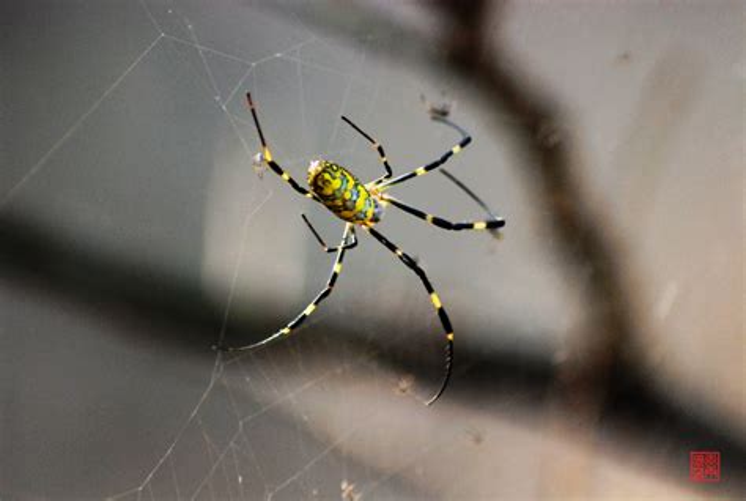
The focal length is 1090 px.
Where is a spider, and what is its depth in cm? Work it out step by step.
Location: (367, 216)
Edges: (247, 93), (452, 367)
Size in the image = √((452 - 247)² + (367 - 93)²) = 342 px
Real size ≈ 7.2 cm
Depth = focal length × real size / size in the image = 1090 × 7.2 / 342 = 22.9 cm
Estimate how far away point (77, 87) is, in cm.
29.2
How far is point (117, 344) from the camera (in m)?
0.30
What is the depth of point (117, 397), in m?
0.30
